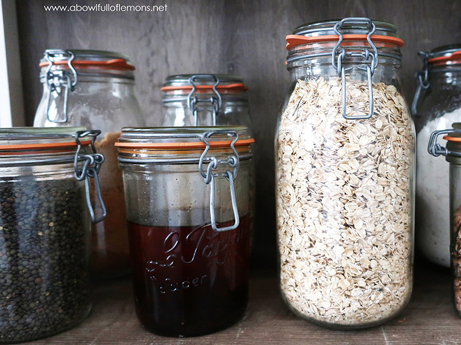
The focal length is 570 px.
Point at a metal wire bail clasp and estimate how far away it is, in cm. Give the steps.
Position in the image: (225, 174)
Opposite edges: (218, 130), (224, 231)
Apparent size = √((224 − 218)² + (231 − 130)²) = 101 px
Physical size ≈ 7.9 cm
Distance = focal length × physical size / apparent size = 570 × 7.9 / 101 = 44.6 cm
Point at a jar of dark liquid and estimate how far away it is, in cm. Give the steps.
Position in the image: (188, 225)
Opposite edges: (184, 128), (191, 334)
Apparent size = √((191 − 184)² + (334 − 128)²) = 206 px
Physical size ≈ 16.7 cm
Distance = focal length × physical size / apparent size = 570 × 16.7 / 206 = 46.2 cm
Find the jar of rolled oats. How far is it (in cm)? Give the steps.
Position in the image: (344, 176)
Opposite edges: (344, 20), (346, 327)
Apparent size = √((346 − 344)² + (327 − 20)²) = 307 px
Physical size ≈ 24.6 cm
Distance = focal length × physical size / apparent size = 570 × 24.6 / 307 = 45.7 cm
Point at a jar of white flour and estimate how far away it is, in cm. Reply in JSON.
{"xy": [452, 103], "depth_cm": 55.9}
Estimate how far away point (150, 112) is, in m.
0.655
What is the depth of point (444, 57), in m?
0.554
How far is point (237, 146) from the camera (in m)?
0.459
